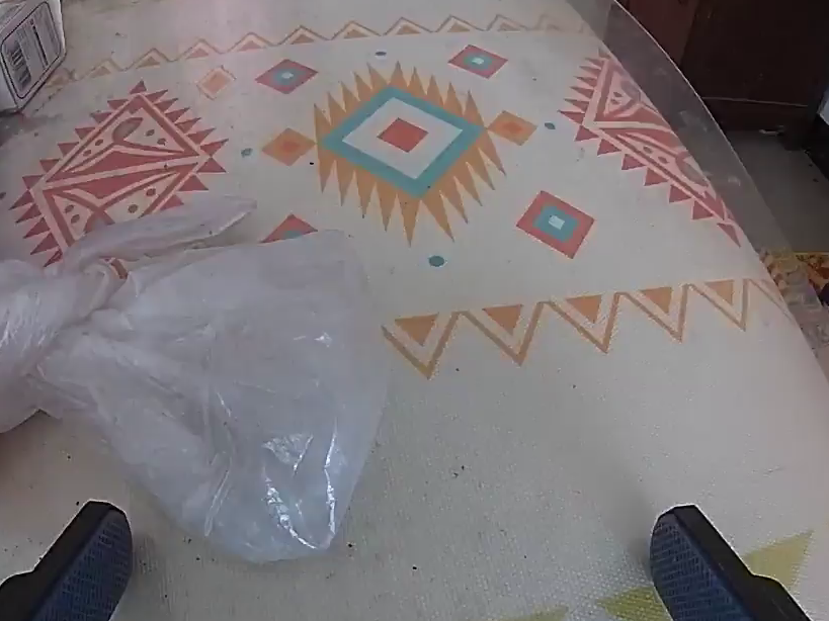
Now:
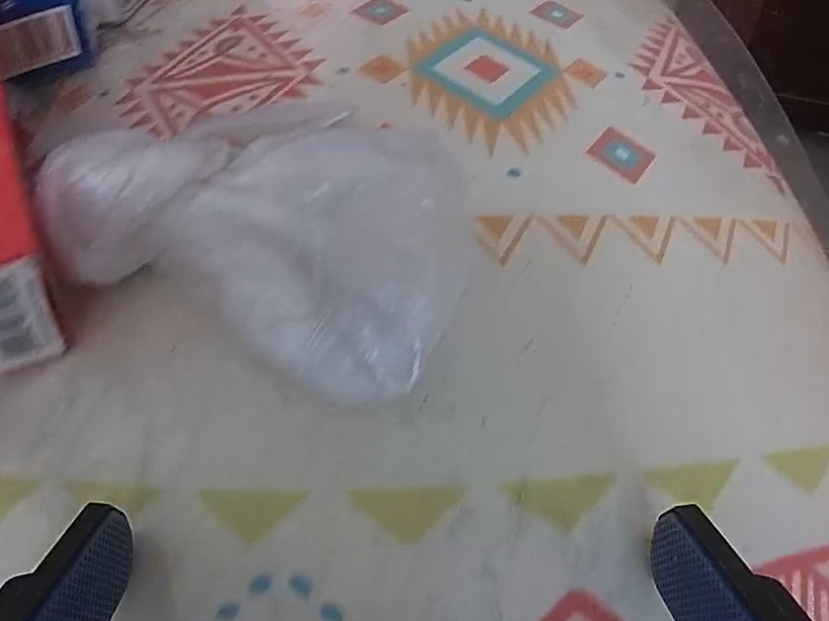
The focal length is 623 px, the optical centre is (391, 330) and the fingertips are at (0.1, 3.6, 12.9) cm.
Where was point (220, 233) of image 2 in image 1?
[106, 381]
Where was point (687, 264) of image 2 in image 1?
[637, 347]
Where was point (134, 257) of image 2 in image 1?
[24, 405]
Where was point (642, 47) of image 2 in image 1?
[573, 89]
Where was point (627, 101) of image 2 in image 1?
[559, 157]
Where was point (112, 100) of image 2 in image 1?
[9, 203]
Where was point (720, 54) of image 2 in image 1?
[659, 88]
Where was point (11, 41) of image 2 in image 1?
out of view
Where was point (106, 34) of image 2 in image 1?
[3, 125]
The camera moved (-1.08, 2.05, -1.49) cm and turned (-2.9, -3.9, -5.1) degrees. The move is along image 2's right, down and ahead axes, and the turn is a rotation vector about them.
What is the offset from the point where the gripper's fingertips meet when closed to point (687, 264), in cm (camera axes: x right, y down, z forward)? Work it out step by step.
In image 1: (637, 347)
Lens distortion: too large to triangulate
Depth: about 15.4 cm
Right of the camera: about 8.0 cm
Down from the camera: about -1.8 cm
From the fingertips = (right, down, depth) - fingertips = (8.0, -1.8, 15.4) - (0.1, 3.6, 12.9) = (7.9, -5.4, 2.5) cm
Is that point where the fingertips would close? no
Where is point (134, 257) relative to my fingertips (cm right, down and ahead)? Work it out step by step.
In image 1: (24, 405)
Lens distortion: too large to triangulate
Depth: about 13.5 cm
Right of the camera: about -6.0 cm
Down from the camera: about -1.7 cm
From the fingertips = (right, down, depth) - fingertips = (-6.0, -1.7, 13.5) - (0.1, 3.6, 12.9) = (-6.1, -5.3, 0.6) cm
Is that point where the fingertips would close? no
